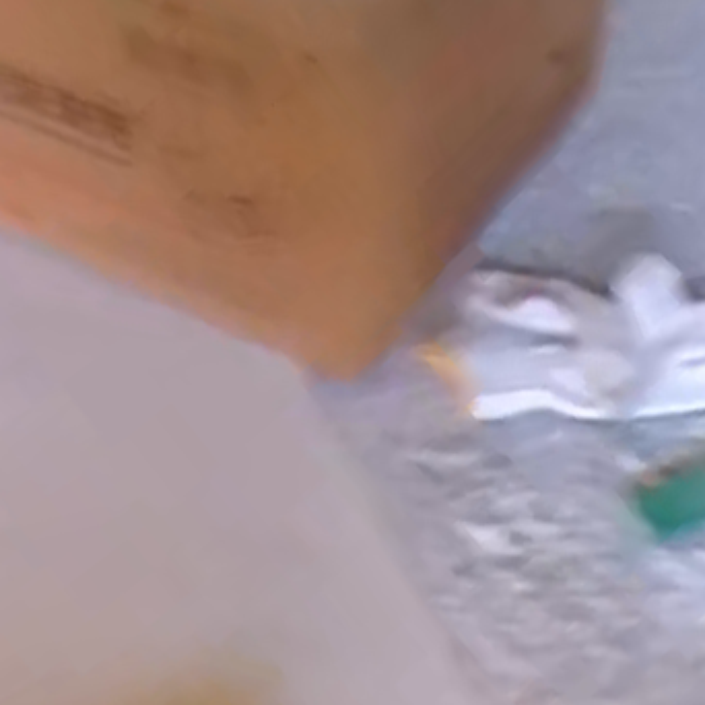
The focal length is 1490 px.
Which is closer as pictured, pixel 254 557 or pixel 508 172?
pixel 254 557

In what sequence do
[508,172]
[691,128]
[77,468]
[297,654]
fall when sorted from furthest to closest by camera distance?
[691,128], [508,172], [77,468], [297,654]

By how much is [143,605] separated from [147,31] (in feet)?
0.795

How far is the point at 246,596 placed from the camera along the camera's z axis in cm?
63.8

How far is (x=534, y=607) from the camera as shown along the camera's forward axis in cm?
65.3

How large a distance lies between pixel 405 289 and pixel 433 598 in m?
0.158

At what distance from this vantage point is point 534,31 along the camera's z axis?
745 millimetres

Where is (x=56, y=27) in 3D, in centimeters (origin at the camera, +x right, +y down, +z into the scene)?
(-13.1, -14.5, 67.3)

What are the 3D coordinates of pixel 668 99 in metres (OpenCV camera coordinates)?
(0.190, -0.152, 0.884)

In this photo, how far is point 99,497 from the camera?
67.2 cm

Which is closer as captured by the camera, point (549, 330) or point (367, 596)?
point (367, 596)

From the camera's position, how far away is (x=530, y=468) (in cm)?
70.2

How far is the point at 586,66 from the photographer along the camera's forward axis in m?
0.823

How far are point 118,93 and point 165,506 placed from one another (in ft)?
0.617

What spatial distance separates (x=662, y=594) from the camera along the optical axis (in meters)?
0.655

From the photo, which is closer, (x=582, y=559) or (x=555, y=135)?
(x=582, y=559)

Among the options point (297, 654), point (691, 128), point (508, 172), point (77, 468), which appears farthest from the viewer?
point (691, 128)

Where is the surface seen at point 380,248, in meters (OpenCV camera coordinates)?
(0.013, -0.048, 0.690)

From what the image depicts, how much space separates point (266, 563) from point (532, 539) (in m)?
0.122

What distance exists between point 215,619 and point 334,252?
6.96 inches

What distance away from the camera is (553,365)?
0.722 metres

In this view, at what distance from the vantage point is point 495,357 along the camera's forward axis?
72.8cm

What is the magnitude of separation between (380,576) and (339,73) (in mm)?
219
